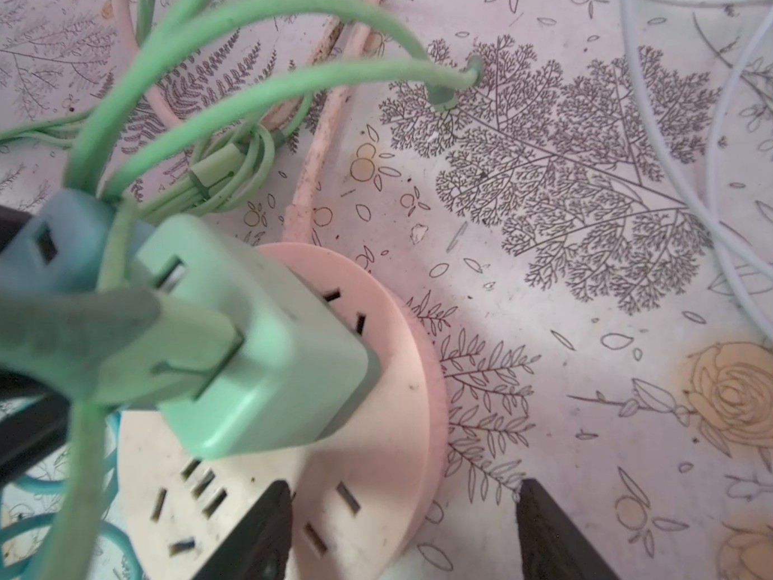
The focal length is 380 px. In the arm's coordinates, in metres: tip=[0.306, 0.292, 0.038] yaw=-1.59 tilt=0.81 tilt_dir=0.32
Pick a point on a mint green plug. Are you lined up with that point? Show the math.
Mint green plug: at (298, 376)
Spot straight below the gripper: (402, 503)
Error right in the image ≈ -0.005 m
Error up in the image ≈ 0.027 m
Image right, in the arm's axes = (cos(yaw), sin(yaw)) = (cos(-1.59), sin(-1.59)) = (-0.019, -1.000)
Image up, in the arm's axes = (-sin(yaw), cos(yaw)) = (1.000, -0.019)
Move = error right × image right + error up × image up = -0.005 × (-0.019, -1.000) + 0.027 × (1.000, -0.019) = (0.027, 0.004) m
Target = tip + move = (0.306, 0.292) + (0.027, 0.004) = (0.333, 0.296) m
Length of the move = √(0.027² + 0.004²) = 0.027 m
Lined up (within 0.02 m)? 0.027 ≥ 0.02, so no
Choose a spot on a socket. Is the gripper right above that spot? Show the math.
Socket: at (365, 478)
Spot straight below the gripper: (402, 503)
Error right in the image ≈ -0.009 m
Error up in the image ≈ 0.006 m
Image right, in the arm's axes = (cos(yaw), sin(yaw)) = (cos(-1.59), sin(-1.59)) = (-0.019, -1.000)
Image up, in the arm's axes = (-sin(yaw), cos(yaw)) = (1.000, -0.019)
Move = error right × image right + error up × image up = -0.009 × (-0.019, -1.000) + 0.006 × (1.000, -0.019) = (0.006, 0.009) m
Target = tip + move = (0.306, 0.292) + (0.006, 0.009) = (0.312, 0.301) m
Length of the move = √(0.006² + 0.009²) = 0.011 m
Lined up (within 0.02 m)? 0.011 < 0.02, so yes
